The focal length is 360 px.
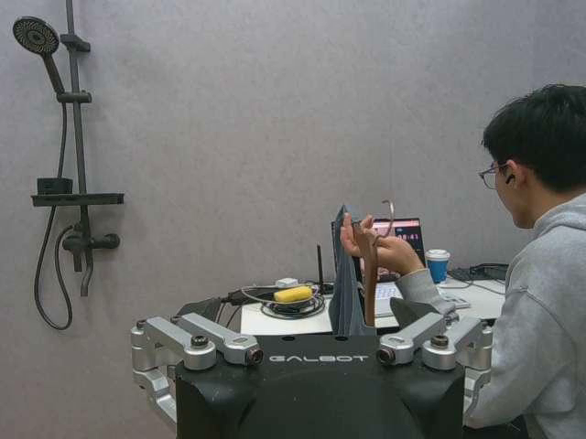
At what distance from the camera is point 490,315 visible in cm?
101.8

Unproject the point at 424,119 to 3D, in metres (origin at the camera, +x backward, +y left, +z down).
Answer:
(-1.459, -0.549, -0.419)

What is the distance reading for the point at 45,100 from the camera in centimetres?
130.5

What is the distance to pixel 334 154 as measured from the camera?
1.43 meters

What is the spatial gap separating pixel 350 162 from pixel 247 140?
1.365ft

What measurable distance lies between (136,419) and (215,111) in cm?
127.0

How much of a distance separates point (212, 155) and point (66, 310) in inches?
32.51

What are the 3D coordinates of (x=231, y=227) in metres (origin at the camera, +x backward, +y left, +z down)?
(-1.415, 0.230, 0.021)

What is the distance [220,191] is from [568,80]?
53.52 inches

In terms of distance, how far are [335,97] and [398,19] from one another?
15.75 inches

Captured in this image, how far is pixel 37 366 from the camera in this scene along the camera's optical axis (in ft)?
4.52

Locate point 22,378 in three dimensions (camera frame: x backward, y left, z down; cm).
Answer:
(-137.7, 103.3, 60.5)

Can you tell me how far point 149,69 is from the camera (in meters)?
1.33

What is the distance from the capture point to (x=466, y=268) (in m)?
1.53

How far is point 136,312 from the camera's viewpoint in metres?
1.40

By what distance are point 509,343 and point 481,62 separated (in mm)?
1324

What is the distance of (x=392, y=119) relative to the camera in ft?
4.74

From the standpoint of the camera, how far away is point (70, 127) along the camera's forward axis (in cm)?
131.8
